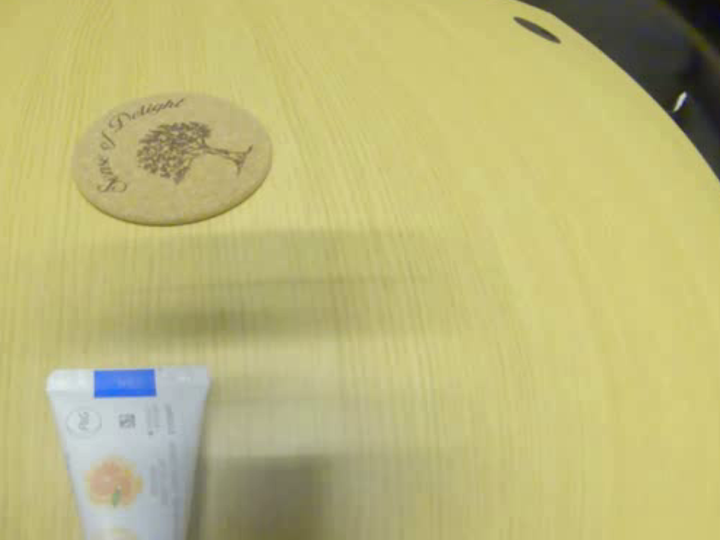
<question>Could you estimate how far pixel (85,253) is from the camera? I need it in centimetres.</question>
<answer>Approximately 16.0 cm.</answer>
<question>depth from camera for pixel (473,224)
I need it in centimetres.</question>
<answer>Approximately 21.3 cm.</answer>
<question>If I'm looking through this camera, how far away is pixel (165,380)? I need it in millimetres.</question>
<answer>Approximately 123 mm.</answer>
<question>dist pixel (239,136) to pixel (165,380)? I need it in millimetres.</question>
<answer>Approximately 134 mm.</answer>
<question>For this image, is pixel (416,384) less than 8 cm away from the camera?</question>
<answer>No.</answer>
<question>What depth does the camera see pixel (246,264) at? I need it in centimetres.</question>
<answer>Approximately 17.3 cm.</answer>
